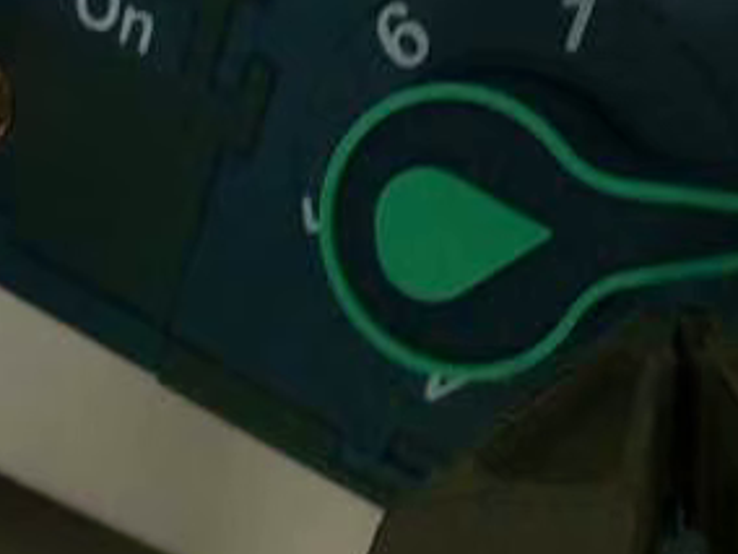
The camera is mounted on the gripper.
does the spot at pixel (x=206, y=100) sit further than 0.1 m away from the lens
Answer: Yes.
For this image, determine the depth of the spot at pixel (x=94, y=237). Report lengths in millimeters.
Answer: 209
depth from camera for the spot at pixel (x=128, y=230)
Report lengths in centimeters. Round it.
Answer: 21
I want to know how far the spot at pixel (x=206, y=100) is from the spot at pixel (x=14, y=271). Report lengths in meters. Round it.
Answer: 0.06
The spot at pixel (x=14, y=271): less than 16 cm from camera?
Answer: No.
